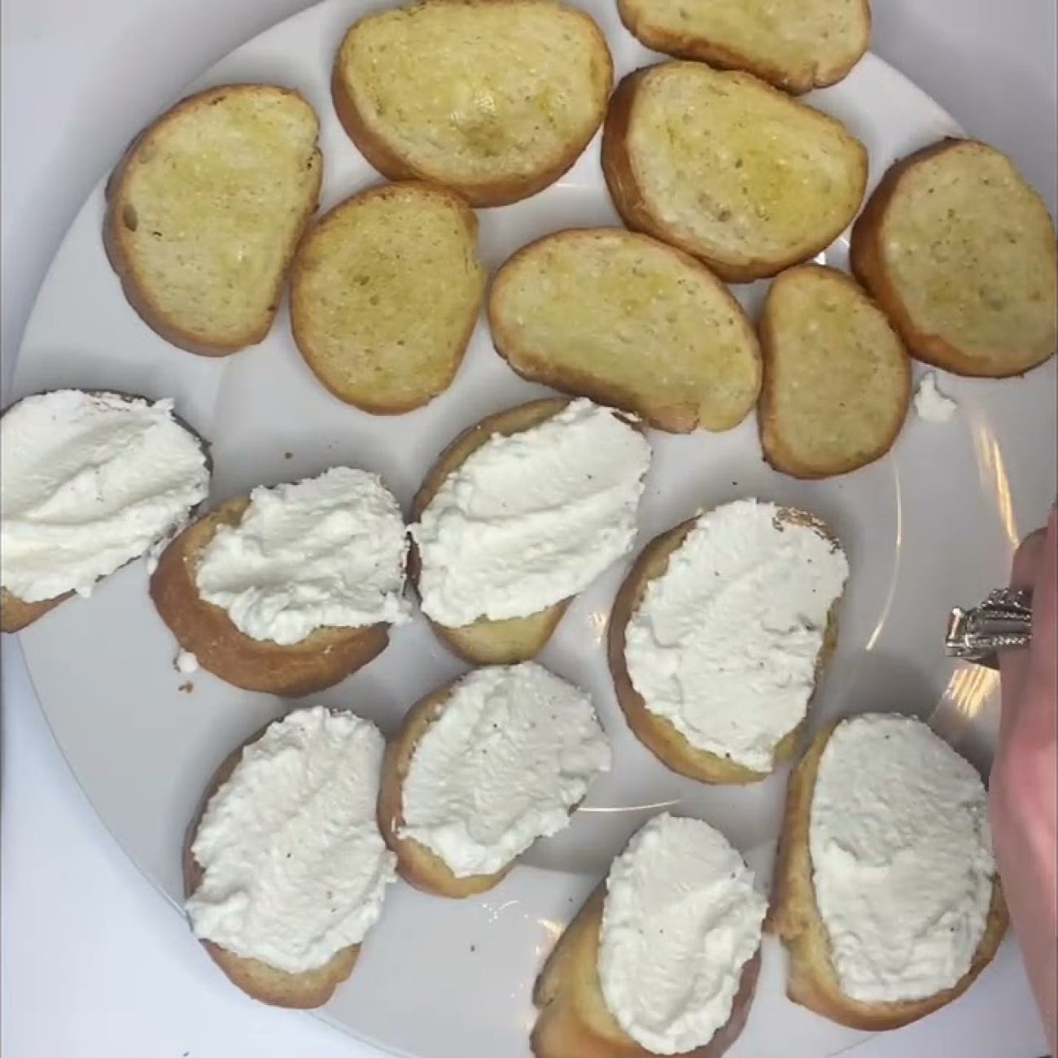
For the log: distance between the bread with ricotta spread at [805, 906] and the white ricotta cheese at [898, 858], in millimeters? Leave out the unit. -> 24
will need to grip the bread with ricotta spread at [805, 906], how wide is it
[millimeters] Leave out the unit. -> 53
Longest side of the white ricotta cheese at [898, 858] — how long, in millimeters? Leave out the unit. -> 65
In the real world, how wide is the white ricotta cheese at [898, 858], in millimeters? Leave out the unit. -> 41
